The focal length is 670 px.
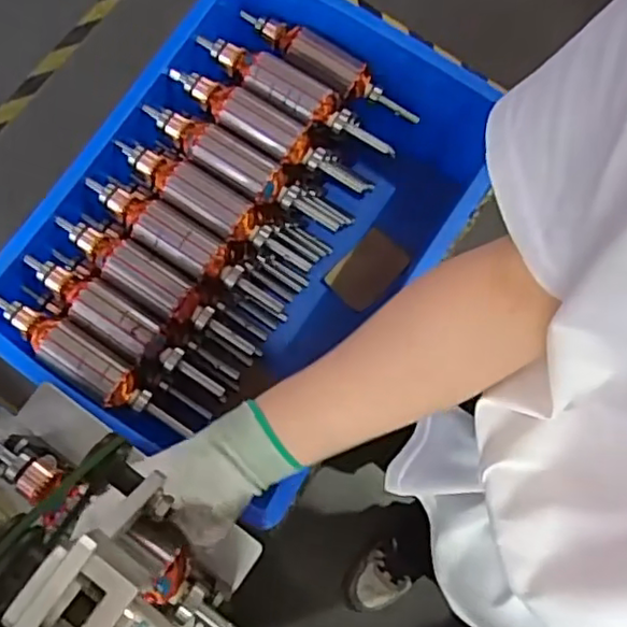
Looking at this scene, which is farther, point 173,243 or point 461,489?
point 173,243

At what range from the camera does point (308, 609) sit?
129.6cm

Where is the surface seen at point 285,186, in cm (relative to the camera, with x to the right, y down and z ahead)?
(-3.0, -12.2, 64.8)

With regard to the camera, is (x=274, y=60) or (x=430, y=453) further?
(x=274, y=60)

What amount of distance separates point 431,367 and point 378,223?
39.8 centimetres

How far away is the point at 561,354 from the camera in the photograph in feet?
1.212

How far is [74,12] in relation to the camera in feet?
5.958

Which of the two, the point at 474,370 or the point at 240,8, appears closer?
the point at 474,370

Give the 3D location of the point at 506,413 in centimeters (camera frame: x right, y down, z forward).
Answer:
(12.0, 6.3, 44.4)

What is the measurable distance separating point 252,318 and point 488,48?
4.132ft

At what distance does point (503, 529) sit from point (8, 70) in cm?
205.6

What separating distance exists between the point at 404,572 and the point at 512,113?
1.120m

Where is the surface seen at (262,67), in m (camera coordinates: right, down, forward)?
(-0.052, -0.242, 0.657)

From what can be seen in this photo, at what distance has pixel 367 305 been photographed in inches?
31.12

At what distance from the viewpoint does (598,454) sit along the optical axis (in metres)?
0.389

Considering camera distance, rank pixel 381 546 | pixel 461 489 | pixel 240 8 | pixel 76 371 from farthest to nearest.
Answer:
pixel 381 546 > pixel 240 8 > pixel 76 371 > pixel 461 489

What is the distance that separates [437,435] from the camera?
0.551 metres

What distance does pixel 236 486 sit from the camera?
462 mm

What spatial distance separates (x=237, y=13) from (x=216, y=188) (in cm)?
22.4

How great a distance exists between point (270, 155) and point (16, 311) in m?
0.282

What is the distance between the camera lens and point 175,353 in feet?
1.981

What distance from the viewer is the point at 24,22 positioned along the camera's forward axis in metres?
1.802

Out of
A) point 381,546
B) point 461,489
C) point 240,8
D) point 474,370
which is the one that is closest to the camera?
point 474,370
